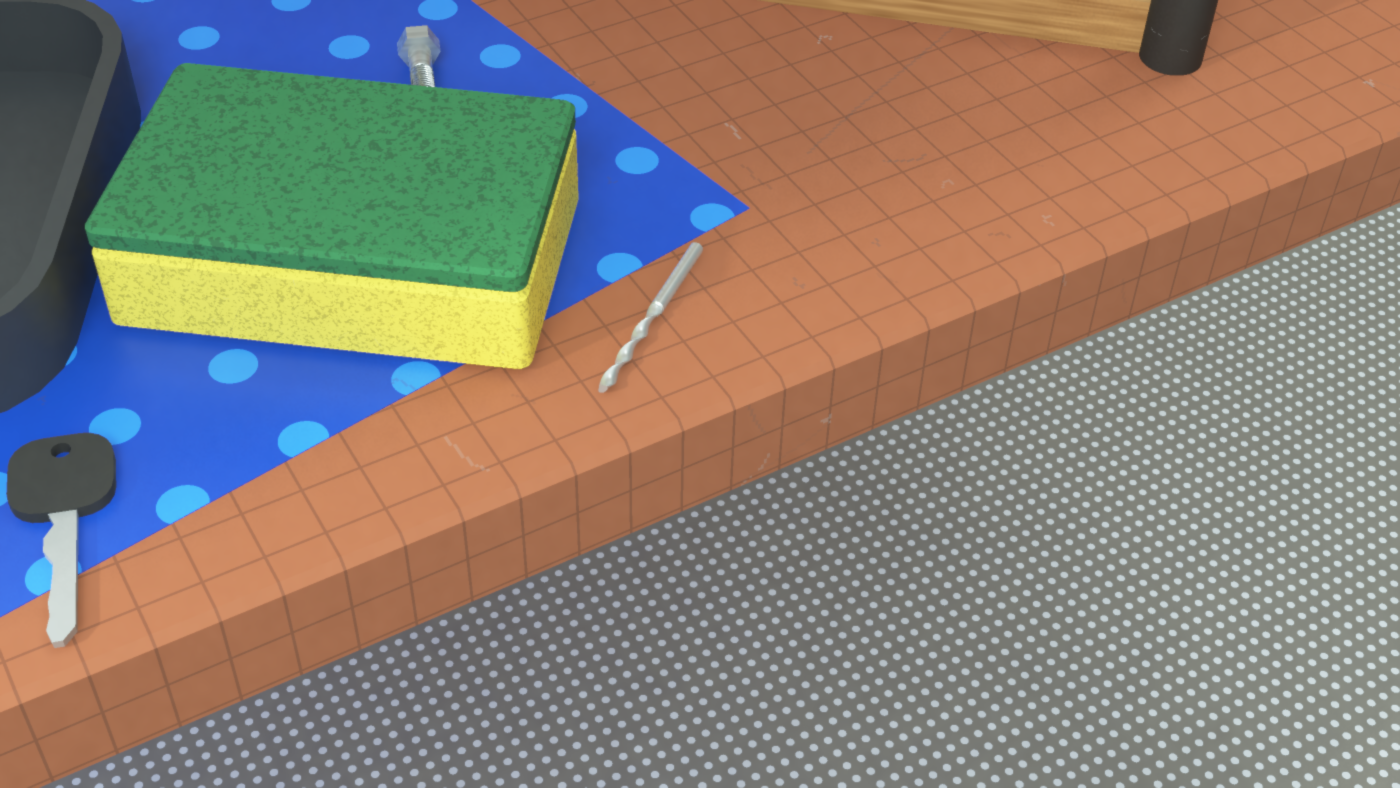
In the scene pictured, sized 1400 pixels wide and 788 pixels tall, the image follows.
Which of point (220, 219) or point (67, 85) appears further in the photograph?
point (67, 85)

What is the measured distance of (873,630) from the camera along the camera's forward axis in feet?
3.961

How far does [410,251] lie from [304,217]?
2.5 centimetres

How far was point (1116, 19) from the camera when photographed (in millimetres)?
476

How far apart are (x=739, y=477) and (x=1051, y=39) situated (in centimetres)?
16.0

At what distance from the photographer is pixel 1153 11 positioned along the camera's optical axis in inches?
18.40

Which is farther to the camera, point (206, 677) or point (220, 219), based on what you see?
point (220, 219)

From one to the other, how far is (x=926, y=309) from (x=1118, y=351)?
102.5cm

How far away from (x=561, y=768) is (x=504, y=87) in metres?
0.732

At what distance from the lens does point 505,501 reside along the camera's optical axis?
14.56 inches

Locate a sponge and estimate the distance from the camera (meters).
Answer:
[341,215], 0.384 meters

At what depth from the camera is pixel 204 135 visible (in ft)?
1.318

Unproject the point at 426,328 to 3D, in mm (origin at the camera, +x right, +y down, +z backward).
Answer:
(-58, -14, -386)

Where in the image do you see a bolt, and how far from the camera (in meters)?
[419, 53], 0.462 meters

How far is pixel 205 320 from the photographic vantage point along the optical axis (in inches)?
15.48

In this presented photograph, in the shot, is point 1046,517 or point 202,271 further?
point 1046,517

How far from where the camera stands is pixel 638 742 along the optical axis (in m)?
1.142

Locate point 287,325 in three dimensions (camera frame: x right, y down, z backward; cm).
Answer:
(-8.8, -1.5, -39.1)

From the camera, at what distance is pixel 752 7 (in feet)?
1.617
